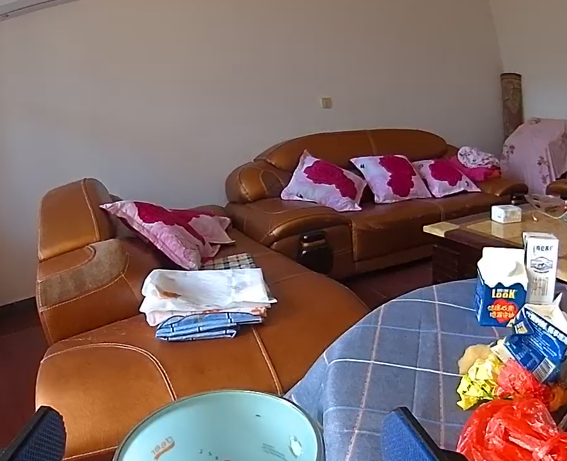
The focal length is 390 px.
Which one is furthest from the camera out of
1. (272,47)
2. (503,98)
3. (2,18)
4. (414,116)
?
(503,98)

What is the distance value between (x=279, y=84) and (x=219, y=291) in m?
2.193

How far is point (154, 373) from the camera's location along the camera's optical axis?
35.56 inches

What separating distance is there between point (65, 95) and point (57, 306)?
1834 millimetres

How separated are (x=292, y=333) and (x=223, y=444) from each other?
1.927 feet

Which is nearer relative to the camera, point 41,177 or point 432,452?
point 432,452

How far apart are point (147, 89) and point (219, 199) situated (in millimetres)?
956

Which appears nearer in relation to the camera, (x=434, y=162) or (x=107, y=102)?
(x=107, y=102)

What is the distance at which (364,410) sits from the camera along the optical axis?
37.8 cm

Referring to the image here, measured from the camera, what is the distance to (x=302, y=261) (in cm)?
208.6

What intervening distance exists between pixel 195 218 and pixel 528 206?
184.4 centimetres

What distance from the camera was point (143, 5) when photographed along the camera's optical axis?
242.0 centimetres

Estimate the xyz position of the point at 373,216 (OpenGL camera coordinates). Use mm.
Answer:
(528, 95, -2288)

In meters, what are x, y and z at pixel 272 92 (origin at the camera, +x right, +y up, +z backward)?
(-0.053, 1.065, -2.922)

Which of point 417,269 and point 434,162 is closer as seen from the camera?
point 417,269

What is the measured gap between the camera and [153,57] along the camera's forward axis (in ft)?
8.254

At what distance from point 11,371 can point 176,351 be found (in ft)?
4.491

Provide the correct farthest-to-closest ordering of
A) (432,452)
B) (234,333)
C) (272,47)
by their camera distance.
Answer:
(272,47) → (234,333) → (432,452)

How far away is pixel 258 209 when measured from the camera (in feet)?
7.803

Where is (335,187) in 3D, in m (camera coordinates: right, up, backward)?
(0.325, 0.268, -2.442)

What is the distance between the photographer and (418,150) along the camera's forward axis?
3058 millimetres

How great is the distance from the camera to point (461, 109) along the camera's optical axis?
3743 millimetres

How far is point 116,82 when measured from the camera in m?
2.435
